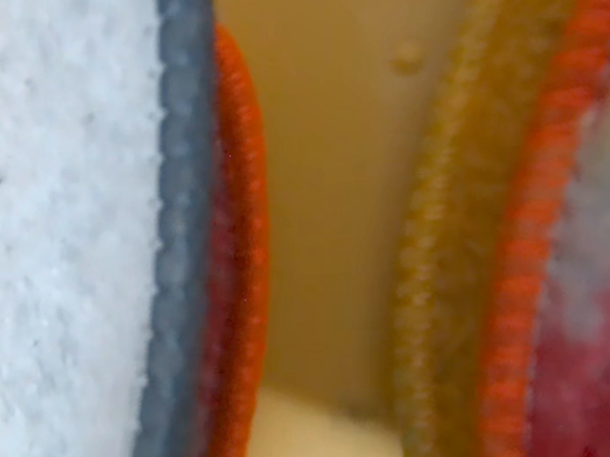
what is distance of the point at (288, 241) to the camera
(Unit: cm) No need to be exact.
~11 cm

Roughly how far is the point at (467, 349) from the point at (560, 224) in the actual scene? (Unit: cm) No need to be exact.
~2 cm

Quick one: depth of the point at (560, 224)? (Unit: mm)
~89 mm

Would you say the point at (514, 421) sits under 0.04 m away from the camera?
Nope

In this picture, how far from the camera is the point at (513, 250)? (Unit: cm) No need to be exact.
~9 cm

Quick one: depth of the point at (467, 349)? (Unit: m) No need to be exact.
~0.10 m

